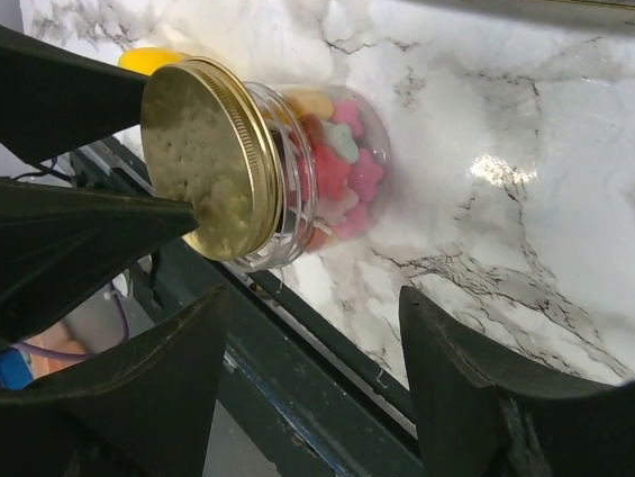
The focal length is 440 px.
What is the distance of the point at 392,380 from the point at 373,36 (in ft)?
0.57

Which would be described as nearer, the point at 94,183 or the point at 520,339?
the point at 520,339

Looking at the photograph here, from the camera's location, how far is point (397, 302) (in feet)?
0.73

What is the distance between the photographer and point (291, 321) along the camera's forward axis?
0.30m

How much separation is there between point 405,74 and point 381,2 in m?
0.03

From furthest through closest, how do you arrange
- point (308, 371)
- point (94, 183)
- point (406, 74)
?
1. point (94, 183)
2. point (308, 371)
3. point (406, 74)

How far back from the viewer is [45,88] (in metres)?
0.18

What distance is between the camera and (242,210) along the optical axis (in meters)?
0.17

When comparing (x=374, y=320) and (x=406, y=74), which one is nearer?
(x=406, y=74)

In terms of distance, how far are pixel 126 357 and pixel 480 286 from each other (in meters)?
0.15

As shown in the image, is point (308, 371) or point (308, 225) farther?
point (308, 371)

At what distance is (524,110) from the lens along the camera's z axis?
0.523ft

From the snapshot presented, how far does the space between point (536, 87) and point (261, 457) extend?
0.34 m

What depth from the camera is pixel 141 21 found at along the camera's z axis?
1.123 feet

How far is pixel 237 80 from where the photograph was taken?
6.44 inches

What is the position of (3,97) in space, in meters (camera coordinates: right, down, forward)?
(-0.126, -0.057, 0.179)

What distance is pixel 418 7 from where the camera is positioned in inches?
7.05

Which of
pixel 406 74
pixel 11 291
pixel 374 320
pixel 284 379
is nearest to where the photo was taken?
pixel 11 291

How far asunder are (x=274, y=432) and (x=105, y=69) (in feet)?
0.89

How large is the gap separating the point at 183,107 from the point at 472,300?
0.15 m

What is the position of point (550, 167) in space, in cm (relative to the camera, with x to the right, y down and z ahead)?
(8.5, -2.6, 15.7)

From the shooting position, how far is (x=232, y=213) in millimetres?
173

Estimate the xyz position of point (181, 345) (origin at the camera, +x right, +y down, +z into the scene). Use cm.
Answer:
(-3.0, 2.4, 9.9)
